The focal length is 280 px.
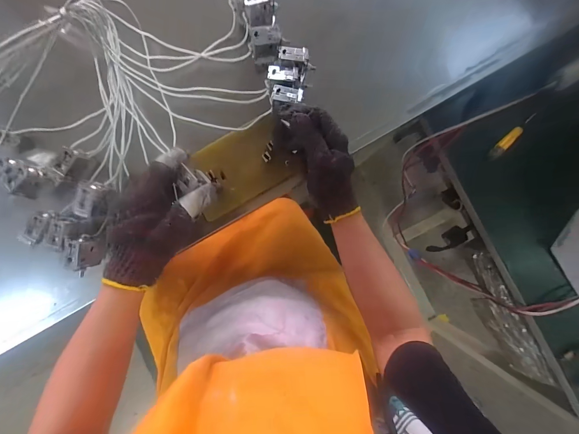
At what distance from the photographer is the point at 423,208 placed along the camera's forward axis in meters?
1.125

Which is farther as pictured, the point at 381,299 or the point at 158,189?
the point at 381,299

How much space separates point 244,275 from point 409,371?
34.4cm

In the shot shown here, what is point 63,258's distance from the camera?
1.135 feet

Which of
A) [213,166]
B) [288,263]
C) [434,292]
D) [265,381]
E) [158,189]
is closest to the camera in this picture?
[265,381]

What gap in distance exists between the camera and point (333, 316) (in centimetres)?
45.2

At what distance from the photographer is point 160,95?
1.344 feet

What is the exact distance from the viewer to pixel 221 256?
0.595m

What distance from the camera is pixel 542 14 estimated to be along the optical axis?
401mm

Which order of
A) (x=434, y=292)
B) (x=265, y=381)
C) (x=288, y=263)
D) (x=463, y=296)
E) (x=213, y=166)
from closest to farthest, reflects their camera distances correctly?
(x=265, y=381), (x=213, y=166), (x=288, y=263), (x=463, y=296), (x=434, y=292)

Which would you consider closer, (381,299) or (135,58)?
(381,299)

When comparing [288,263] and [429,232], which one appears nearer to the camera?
[288,263]

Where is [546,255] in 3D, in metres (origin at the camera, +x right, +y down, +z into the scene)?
(0.446, 0.067, 0.484)

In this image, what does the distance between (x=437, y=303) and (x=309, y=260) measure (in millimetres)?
1060

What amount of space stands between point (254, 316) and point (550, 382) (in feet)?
2.096

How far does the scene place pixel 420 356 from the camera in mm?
302

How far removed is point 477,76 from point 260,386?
516 mm

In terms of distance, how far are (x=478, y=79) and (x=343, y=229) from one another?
0.322 metres

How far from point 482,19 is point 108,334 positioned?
670 mm

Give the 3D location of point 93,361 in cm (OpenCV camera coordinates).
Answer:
(-20.1, 14.8, 28.5)

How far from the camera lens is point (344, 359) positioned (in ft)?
0.811

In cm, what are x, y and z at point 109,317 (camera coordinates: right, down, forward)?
(-19.4, 10.9, 29.9)

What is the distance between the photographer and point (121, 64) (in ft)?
1.264
